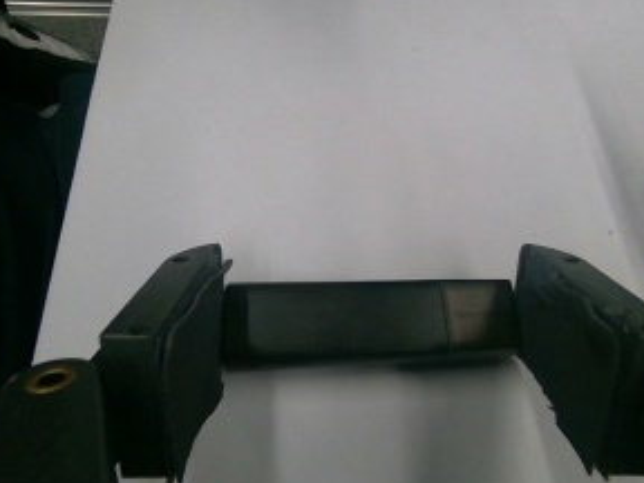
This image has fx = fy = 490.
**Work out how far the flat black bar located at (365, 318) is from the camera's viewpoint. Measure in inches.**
Looking through the camera, the flat black bar located at (365, 318) is about 3.5 in away.

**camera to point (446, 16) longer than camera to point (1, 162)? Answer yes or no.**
no

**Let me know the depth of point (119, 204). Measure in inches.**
The distance between the lens and point (119, 204) is 4.8 in.

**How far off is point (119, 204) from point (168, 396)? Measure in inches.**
Taking depth into account, point (168, 396) and point (119, 204) are 2.9 in apart.

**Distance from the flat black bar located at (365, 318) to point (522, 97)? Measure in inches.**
Straight-line distance, point (522, 97) to the flat black bar located at (365, 318): 3.6 in.

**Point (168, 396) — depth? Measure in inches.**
The z-distance from the camera to point (168, 396) is 2.4 in.

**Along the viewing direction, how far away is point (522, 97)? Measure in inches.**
The distance from the camera to point (522, 97) is 5.6 in.

